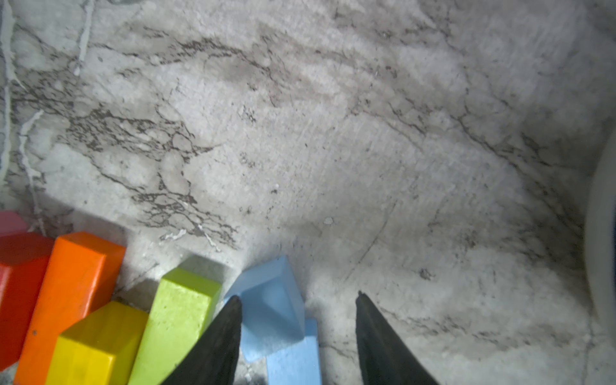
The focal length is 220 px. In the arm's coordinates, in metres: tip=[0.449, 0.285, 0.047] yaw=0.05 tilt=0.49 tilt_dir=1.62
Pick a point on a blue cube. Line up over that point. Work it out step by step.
Blue cube: at (266, 289)
Going straight down, the gripper lands at: (301, 290)
Gap right in the picture ≈ -0.016 m
Gap up in the picture ≈ 0.006 m
Picture right, in the arm's axes = (cos(yaw), sin(yaw)) = (cos(0.05), sin(0.05)) = (0.999, 0.050)
Picture up, in the arm's axes = (-sin(yaw), cos(yaw)) = (-0.050, 0.999)
Move = gap right · picture right + gap up · picture up = -0.016 · (0.999, 0.050) + 0.006 · (-0.050, 0.999) = (-0.016, 0.005) m
Goal = tip + move = (0.449, 0.285) + (-0.016, 0.005) = (0.433, 0.290) m
Length of the move = √((-0.016)² + 0.005²) = 0.017 m
Lined up already (within 0.02 m)? 0.017 < 0.02, so yes
